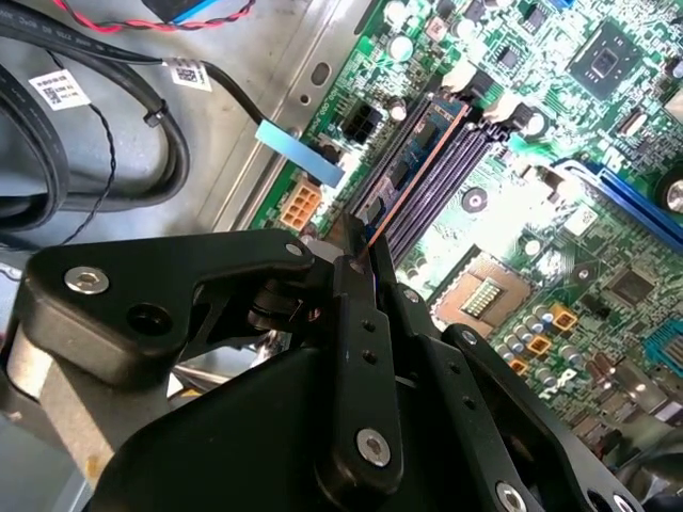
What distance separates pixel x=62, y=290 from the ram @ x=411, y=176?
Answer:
About 0.125 metres
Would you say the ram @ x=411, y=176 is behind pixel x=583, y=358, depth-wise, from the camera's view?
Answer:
No
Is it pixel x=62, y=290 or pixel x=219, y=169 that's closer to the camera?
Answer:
Pixel x=62, y=290
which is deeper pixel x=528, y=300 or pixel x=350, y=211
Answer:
Pixel x=528, y=300
